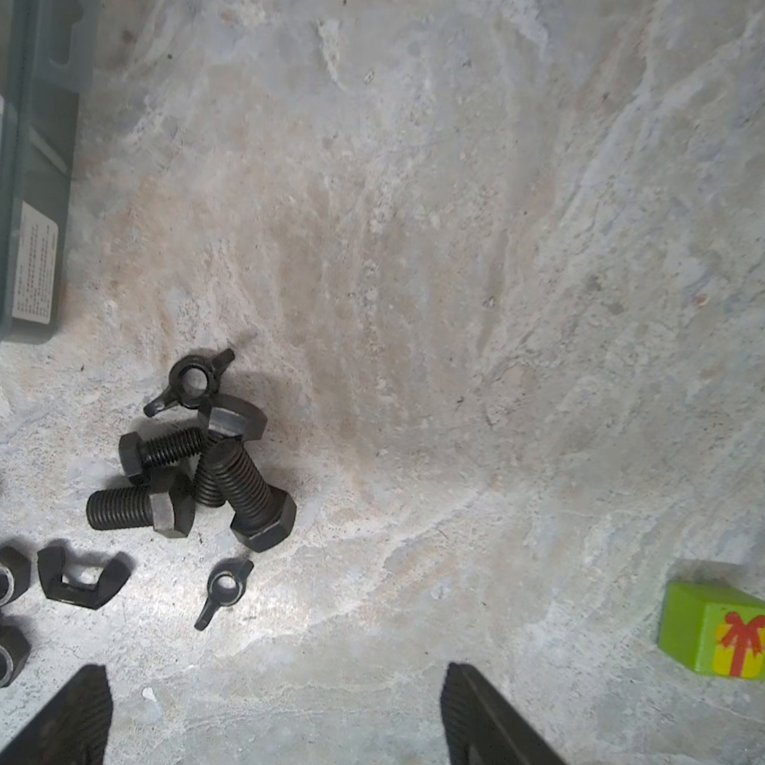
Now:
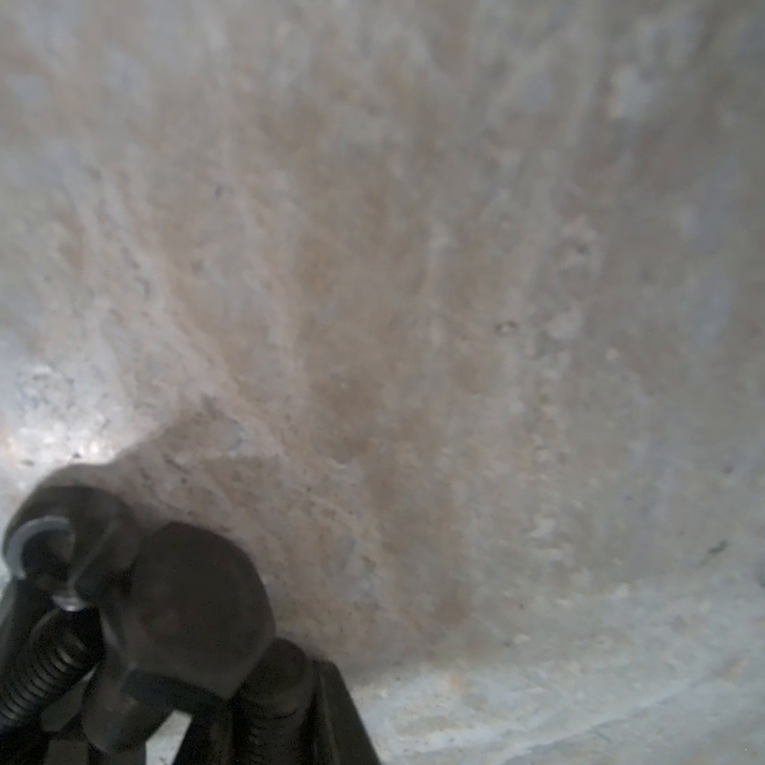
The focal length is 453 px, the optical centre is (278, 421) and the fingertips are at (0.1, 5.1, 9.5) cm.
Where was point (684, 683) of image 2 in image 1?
[474, 491]
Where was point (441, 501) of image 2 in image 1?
[336, 367]
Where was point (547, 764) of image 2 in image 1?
[417, 557]
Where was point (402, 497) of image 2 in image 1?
[320, 365]
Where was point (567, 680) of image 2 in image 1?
[412, 484]
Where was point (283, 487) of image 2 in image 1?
[272, 356]
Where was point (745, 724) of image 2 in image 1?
[519, 529]
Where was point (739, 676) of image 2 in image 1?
[501, 487]
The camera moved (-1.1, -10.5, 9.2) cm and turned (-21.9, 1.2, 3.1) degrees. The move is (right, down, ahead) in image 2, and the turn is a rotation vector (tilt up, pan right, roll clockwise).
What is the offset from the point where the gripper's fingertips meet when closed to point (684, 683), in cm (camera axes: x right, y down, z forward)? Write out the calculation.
Same point in image 1: (474, 491)
Lens distortion: small
Corrected for the turn = (474, 491) rotated by (21.9, -1.2, -3.1) degrees = (465, 305)
Parallax in y = 305 − 683 = -378 px
Pixels from centre = 305 − 421 = -116 px
Depth = (focal length × move down − pixels from centre × move ahead) / parallax = (453 × (-10.5) − (-116) × 9.2) / (-378) = (-4756.5 − (-1067.2)) / (-378) = -3689.3 / (-378) = 9.8 cm
Right of the camera ≈ 8.8 cm
Down from the camera ≈ 5.3 cm
From the fingertips = (right, down, depth) − fingertips = (8.8, 5.3, 9.8) − (0.1, 5.1, 9.5) = (8.7, 0.2, 0.3) cm
Between the fingers? no
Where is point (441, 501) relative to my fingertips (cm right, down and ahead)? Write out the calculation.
Same point in image 1: (336, 367)
Lens distortion: small
Corrected for the turn = (336, 367) rotated by (21.9, -1.2, -3.1) degrees = (325, 170)
Parallax in y = 170 − 501 = -331 px
Pixels from centre = 170 − 421 = -251 px
Depth = (focal length × move down − pixels from centre × move ahead) / parallax = (453 × (-10.5) − (-251) × 9.2) / (-331) = (-4756.5 − (-2309.2)) / (-331) = -2447.3 / (-331) = 7.4 cm
Right of the camera = (x − centre x) × depth / focal length = (441 − 278) × 7.4 / 453 = 2.7 cm
Down from the camera = (y − centre y) × depth / focal length = (501 − 421) × 7.4 / 453 = 1.3 cm
From the fingertips = (right, down, depth) − fingertips = (2.7, 1.3, 7.4) − (0.1, 5.1, 9.5) = (2.6, -3.8, -2.1) cm
Between the fingers? no
